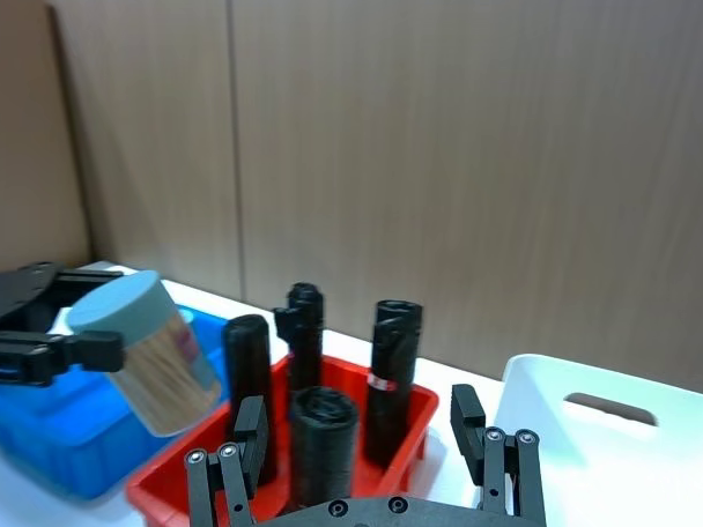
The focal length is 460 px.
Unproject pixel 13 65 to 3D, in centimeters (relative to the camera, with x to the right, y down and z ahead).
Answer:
(-55.6, -32.6, 73.7)

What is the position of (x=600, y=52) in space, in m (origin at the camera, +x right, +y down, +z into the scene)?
(0.240, -0.203, 0.435)

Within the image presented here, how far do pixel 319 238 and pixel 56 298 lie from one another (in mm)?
437

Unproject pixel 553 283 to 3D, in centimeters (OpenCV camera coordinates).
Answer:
(23.9, 2.4, 53.9)

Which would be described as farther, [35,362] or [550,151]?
[550,151]

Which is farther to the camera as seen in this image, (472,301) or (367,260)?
(367,260)

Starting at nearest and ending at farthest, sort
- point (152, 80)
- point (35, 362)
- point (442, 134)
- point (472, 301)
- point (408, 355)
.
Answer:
point (35, 362) < point (408, 355) < point (442, 134) < point (472, 301) < point (152, 80)

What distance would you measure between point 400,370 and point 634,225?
29.0 cm

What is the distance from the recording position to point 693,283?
46.7 cm

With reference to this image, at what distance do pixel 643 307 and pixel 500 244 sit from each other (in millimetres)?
167

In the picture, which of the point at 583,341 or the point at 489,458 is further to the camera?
the point at 583,341

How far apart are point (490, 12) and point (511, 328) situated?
0.37 metres

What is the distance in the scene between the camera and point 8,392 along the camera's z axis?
1.548ft

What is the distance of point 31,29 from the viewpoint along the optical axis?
0.75 meters

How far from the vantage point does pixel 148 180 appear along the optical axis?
79.8 cm

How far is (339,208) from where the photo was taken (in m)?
0.64

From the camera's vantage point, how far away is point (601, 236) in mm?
494

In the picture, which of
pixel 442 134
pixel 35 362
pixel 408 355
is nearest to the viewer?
pixel 35 362

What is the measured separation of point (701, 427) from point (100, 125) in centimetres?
95.0

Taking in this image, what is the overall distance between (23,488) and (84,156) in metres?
0.63

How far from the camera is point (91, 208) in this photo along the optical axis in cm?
89.8

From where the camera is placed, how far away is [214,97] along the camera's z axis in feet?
2.22

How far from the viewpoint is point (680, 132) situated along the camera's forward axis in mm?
426
